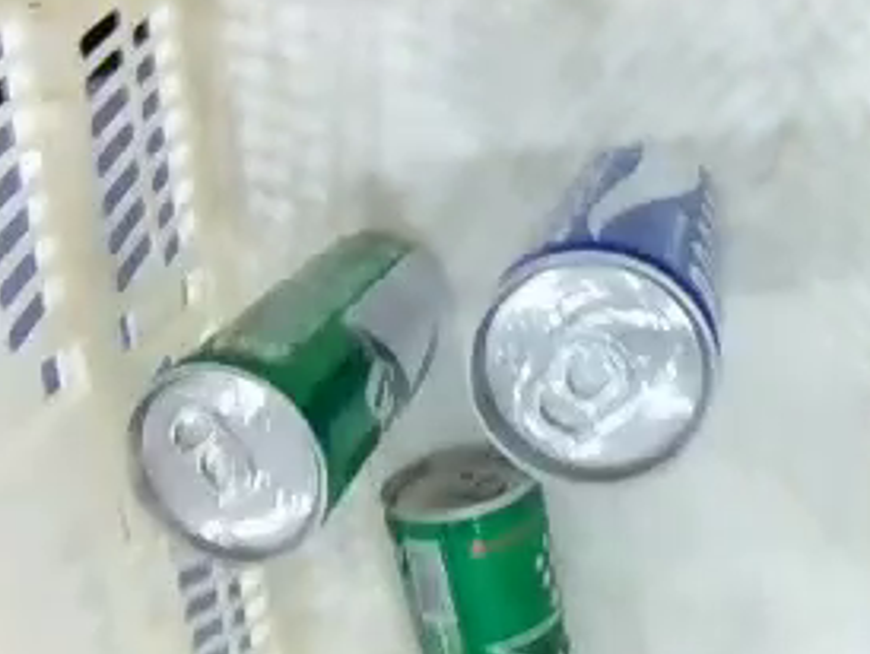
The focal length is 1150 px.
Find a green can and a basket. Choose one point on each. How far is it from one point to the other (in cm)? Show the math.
Green can: at (468, 519), depth ≈ 34.6 cm
Basket: at (30, 103), depth ≈ 26.5 cm
Difference in the image plane ≈ 15.4 cm
Depth difference = 34.6 - 26.5 = 8.1 cm
Total distance = sqrt(difference in the image plane^2 + depth difference^2) = sqrt(15.4^2 + 8.1^2) = 17.4 cm
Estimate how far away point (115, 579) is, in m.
0.311
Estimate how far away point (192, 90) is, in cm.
34.6
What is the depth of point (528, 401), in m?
0.241
